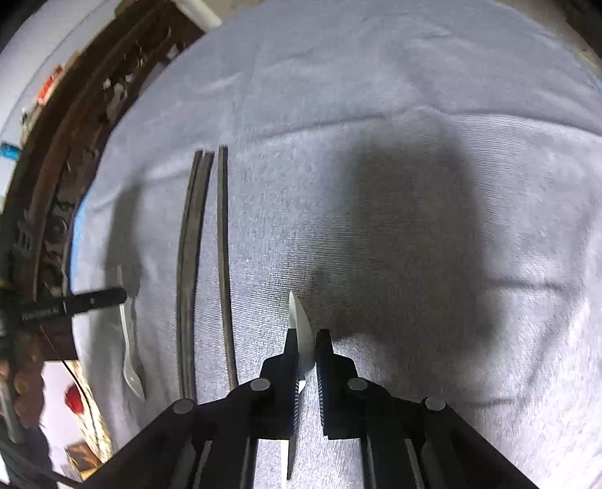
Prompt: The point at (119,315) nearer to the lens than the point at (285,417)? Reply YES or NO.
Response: NO

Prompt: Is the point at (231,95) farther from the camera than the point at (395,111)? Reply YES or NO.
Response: YES

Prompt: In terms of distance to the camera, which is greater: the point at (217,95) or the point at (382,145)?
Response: point at (217,95)

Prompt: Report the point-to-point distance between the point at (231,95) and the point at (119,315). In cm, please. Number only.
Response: 26.9

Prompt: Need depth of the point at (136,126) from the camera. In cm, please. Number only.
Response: 31.9

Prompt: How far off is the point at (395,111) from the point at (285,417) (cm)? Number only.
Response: 17.6

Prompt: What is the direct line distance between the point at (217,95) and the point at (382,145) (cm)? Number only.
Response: 19.5

